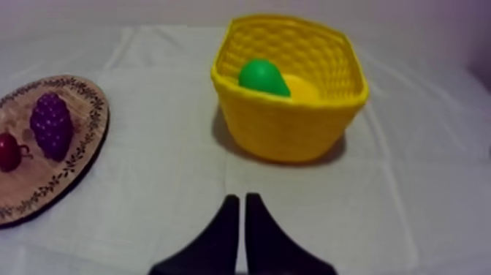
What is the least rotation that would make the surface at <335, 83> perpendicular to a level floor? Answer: ~14 degrees.
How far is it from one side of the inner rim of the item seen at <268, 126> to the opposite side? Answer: ~21.4 centimeters.
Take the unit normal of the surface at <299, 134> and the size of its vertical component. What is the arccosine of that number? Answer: ~82 degrees.
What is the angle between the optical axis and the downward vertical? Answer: ~44 degrees.
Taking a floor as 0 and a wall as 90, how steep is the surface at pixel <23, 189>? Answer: ~9 degrees.
